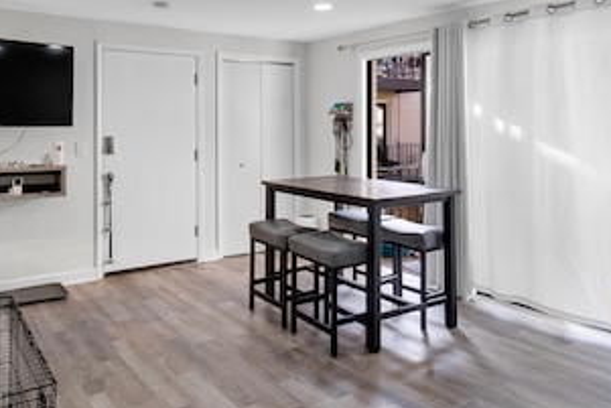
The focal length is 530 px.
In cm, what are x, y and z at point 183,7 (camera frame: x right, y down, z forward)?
(-100, -161, 408)

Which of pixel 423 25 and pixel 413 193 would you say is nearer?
pixel 413 193

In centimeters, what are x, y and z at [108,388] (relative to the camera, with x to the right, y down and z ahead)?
(-105, 96, 283)

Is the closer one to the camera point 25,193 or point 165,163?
point 25,193

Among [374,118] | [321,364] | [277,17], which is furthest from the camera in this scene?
[374,118]

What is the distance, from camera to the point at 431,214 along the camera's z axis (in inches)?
219

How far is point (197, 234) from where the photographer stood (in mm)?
5368

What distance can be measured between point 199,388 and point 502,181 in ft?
8.84

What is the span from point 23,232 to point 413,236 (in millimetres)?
3165

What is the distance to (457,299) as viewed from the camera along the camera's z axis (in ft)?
13.8

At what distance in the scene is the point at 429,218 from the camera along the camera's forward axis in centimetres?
561

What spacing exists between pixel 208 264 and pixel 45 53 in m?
2.49

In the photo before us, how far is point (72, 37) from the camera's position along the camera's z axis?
171 inches

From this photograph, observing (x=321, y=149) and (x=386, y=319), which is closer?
(x=386, y=319)

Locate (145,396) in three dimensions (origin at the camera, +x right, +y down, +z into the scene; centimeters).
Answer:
(-83, 97, 276)

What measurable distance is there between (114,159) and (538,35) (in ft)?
12.0

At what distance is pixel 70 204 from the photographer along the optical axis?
4.52 m

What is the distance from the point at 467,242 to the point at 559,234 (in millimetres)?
725

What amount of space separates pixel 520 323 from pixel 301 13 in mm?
2953

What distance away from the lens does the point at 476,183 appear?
434cm

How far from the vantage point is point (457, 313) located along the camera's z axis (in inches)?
161

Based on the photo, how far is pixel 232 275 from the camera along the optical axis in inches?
197

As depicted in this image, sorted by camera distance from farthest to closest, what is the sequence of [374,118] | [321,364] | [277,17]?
[374,118] > [277,17] > [321,364]
